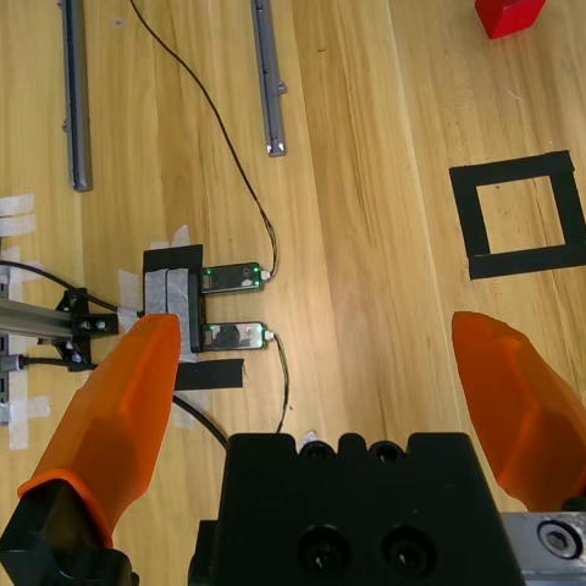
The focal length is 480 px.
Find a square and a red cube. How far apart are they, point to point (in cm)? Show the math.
Square: pixel (575, 253), depth ≈ 39.8 cm
Red cube: pixel (506, 17), depth ≈ 40.9 cm
Gap across the image ≈ 21.2 cm
Depth gap = 40.9 - 39.8 = 1.1 cm
Straight-line distance = sqrt(gap across the image^2 + depth gap^2) = sqrt(21.2^2 + 1.1^2) = 21.2 cm
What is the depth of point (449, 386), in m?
0.39
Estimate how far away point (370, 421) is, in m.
0.40
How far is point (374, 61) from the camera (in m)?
0.44
